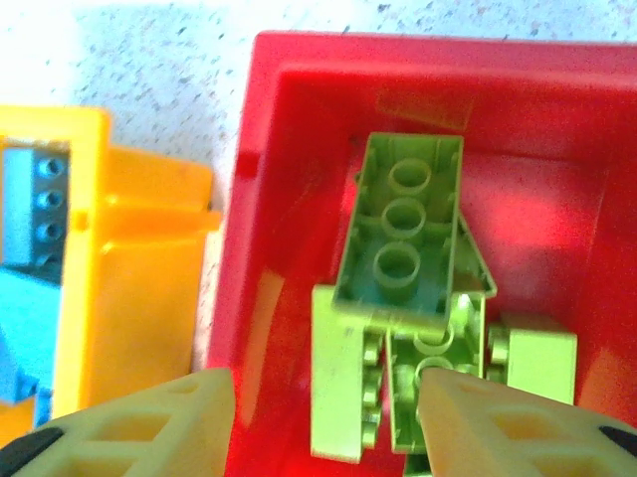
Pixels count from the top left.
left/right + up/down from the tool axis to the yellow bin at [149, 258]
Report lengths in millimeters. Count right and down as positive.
-67, 0

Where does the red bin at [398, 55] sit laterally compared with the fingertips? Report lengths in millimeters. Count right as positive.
16

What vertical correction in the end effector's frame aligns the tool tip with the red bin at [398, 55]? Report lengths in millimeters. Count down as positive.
-71

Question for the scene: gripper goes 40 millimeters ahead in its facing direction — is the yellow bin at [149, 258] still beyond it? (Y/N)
Y

